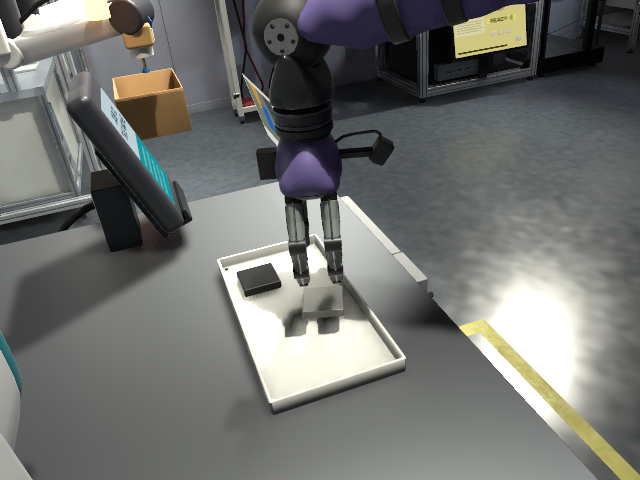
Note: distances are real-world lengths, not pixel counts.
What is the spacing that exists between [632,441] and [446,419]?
121.7cm

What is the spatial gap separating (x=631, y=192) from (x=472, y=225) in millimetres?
801

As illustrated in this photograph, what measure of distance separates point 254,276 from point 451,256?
1.66m

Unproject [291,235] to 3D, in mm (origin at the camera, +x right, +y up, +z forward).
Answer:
(-29, 5, 573)

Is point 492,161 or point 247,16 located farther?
point 247,16

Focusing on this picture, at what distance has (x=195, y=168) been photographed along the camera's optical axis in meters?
3.34

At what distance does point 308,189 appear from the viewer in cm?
55.7

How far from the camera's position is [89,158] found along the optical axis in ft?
8.73

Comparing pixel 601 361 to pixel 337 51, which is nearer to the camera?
pixel 601 361

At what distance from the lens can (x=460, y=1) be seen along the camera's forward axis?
1.448ft

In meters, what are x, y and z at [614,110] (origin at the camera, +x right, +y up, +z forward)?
(1.865, 0.820, 3.521)

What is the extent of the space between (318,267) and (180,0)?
12.207 feet

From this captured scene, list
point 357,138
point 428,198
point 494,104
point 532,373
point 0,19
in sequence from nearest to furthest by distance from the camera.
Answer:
point 0,19 → point 532,373 → point 428,198 → point 357,138 → point 494,104

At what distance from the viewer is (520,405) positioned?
1.743 ft

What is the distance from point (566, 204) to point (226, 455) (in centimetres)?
240.4

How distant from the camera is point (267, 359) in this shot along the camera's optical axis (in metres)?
0.61

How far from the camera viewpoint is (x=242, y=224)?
0.89 m

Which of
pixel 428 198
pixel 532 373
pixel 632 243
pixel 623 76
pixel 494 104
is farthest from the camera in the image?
pixel 623 76

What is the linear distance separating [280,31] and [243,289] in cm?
33.9

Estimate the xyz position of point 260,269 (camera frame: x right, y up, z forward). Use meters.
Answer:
(-0.080, -0.040, 0.747)

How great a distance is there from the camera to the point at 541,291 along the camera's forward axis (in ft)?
6.64

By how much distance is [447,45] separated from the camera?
3935mm

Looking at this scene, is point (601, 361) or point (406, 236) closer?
point (601, 361)
